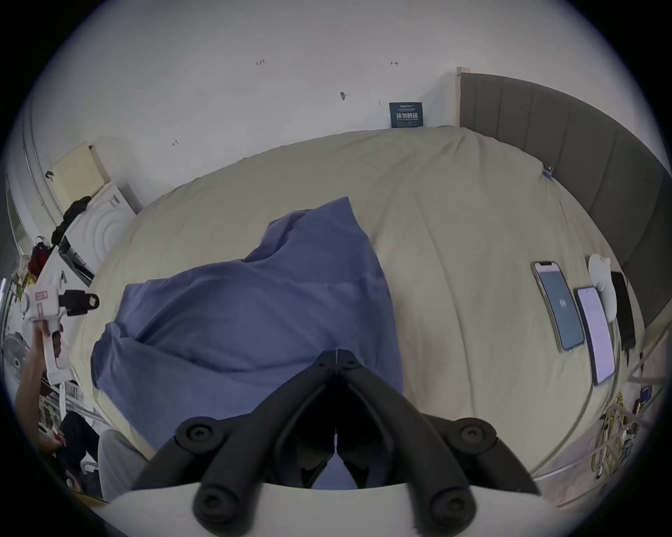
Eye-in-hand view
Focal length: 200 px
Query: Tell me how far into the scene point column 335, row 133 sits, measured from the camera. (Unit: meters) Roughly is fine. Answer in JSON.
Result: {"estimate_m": 0.88}
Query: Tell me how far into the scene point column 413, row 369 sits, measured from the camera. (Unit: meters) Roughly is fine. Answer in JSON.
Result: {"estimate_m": 0.17}
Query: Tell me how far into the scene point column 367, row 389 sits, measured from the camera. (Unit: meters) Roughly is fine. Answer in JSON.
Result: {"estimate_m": 0.07}
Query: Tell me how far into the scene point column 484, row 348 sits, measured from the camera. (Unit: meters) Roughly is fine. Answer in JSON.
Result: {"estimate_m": 0.16}
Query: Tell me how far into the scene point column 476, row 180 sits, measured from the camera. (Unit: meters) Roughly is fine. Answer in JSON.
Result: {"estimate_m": 0.33}
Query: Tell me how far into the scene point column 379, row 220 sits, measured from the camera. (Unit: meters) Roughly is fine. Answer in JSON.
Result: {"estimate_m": 0.31}
